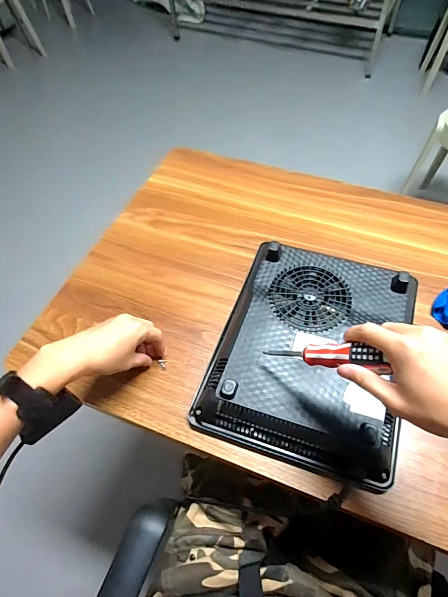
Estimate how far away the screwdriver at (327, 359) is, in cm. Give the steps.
Opposite edges: (264, 351), (390, 366)
Actual span parallel to the image plane ≈ 13.9 cm
Apparent span = √((390 − 264)² + (366 − 351)²) = 127 px
Focal length ≈ 350 px
Depth = focal length × actual span / apparent span = 350 × 13.9 / 127 = 38.3 cm
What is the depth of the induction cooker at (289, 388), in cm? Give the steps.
Opposite edges: (354, 261), (284, 461)
Actual span parallel to the image plane ≈ 31.2 cm
Apparent span = √((354 − 284)² + (461 − 261)²) = 212 px
Depth = focal length × actual span / apparent span = 350 × 31.2 / 212 = 51.5 cm
